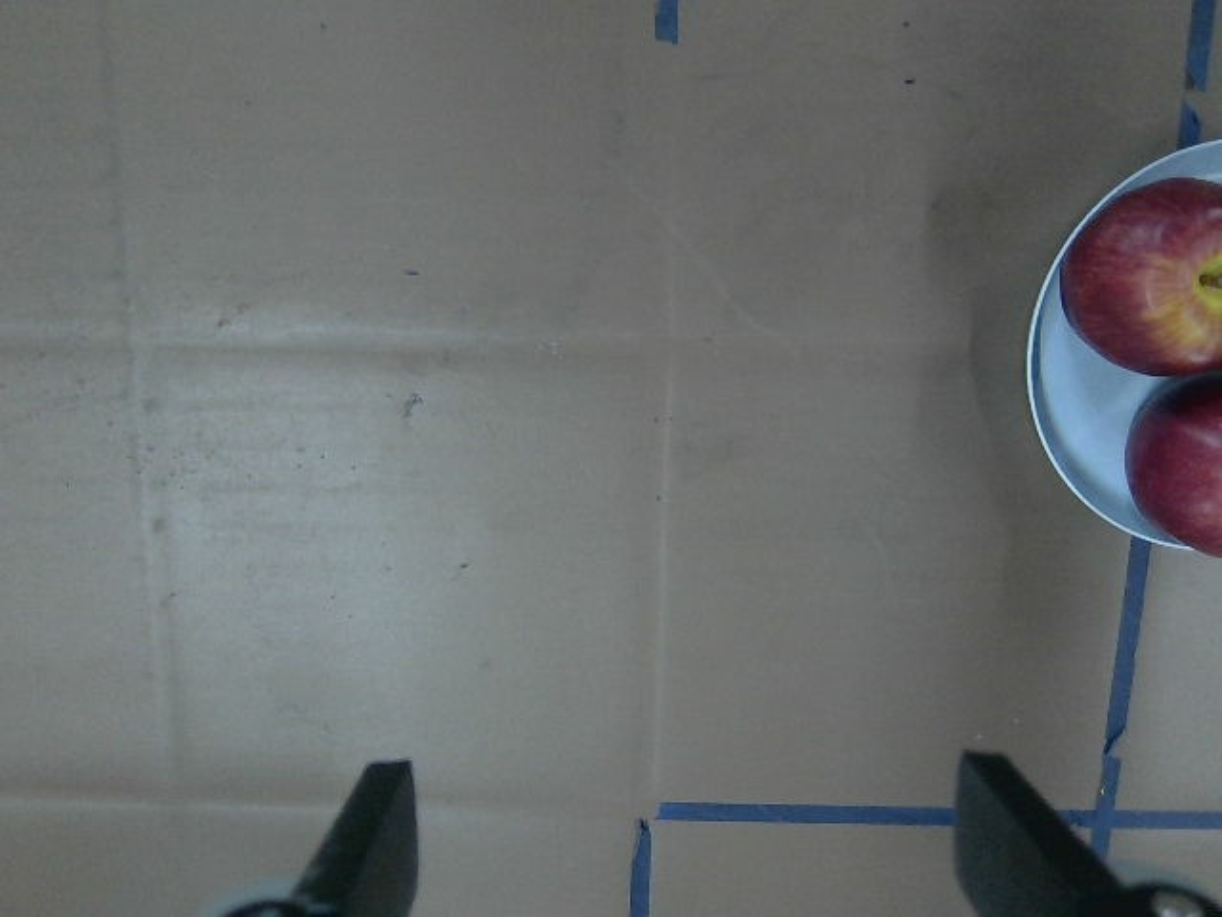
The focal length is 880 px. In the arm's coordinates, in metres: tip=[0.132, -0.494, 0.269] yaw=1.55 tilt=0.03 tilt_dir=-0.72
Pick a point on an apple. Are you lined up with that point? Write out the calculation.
Apple: at (1142, 266)
Going straight down, the gripper lands at: (652, 515)
Error right in the picture ≈ 0.189 m
Error up in the picture ≈ 0.109 m
Picture right, in the arm's axes = (cos(yaw), sin(yaw)) = (cos(1.55), sin(1.55)) = (0.021, 1.000)
Picture up, in the arm's axes = (-sin(yaw), cos(yaw)) = (-1.000, 0.021)
Move = error right × picture right + error up × picture up = 0.189 × (0.021, 1.000) + 0.109 × (-1.000, 0.021) = (-0.105, 0.191) m
New position = tip + move = (0.132, -0.494) + (-0.105, 0.191) = (0.027, -0.303) m
Distance to move = √((-0.105)² + 0.191²) = 0.218 m
Lined up (within 0.02 m)? 0.218 ≥ 0.02, so no
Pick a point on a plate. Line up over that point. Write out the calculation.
Plate: at (1089, 400)
Going straight down, the gripper lands at: (652, 515)
Error right in the picture ≈ 0.204 m
Error up in the picture ≈ 0.053 m
Picture right, in the arm's axes = (cos(yaw), sin(yaw)) = (cos(1.55), sin(1.55)) = (0.021, 1.000)
Picture up, in the arm's axes = (-sin(yaw), cos(yaw)) = (-1.000, 0.021)
Move = error right × picture right + error up × picture up = 0.204 × (0.021, 1.000) + 0.053 × (-1.000, 0.021) = (-0.049, 0.205) m
New position = tip + move = (0.132, -0.494) + (-0.049, 0.205) = (0.083, -0.289) m
Distance to move = √((-0.049)² + 0.205²) = 0.211 m
Lined up before the move (within 0.02 m)? 0.211 ≥ 0.02, so no
